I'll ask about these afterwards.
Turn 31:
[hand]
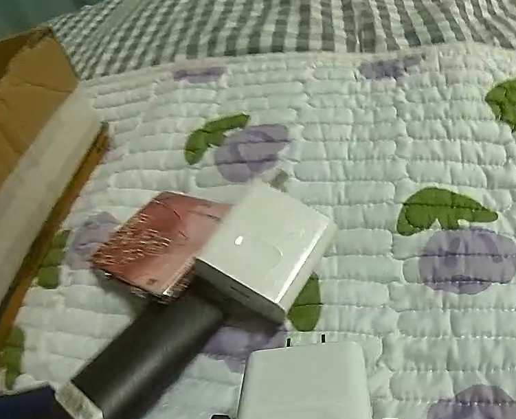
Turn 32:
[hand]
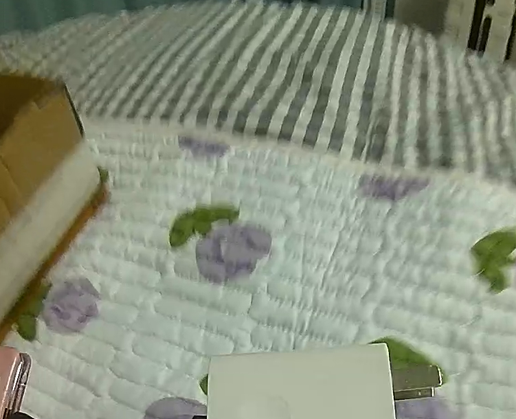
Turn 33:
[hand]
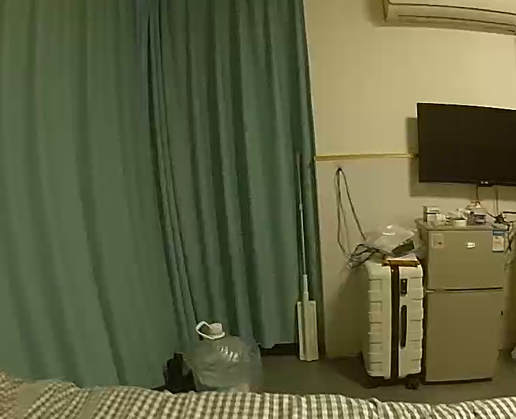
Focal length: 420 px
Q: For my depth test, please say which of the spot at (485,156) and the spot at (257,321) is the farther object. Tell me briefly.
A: I think the spot at (257,321).
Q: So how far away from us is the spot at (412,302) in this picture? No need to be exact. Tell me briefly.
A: About 72 inches from the camera.
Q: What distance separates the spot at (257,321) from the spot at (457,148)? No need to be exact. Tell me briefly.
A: roughly 59 inches
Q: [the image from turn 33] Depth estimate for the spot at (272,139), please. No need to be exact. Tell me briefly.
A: Around 93 inches.
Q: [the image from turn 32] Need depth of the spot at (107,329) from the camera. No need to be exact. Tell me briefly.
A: I'd estimate 9 inches.
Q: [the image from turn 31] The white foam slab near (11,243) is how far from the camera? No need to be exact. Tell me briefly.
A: Maybe 9 inches.
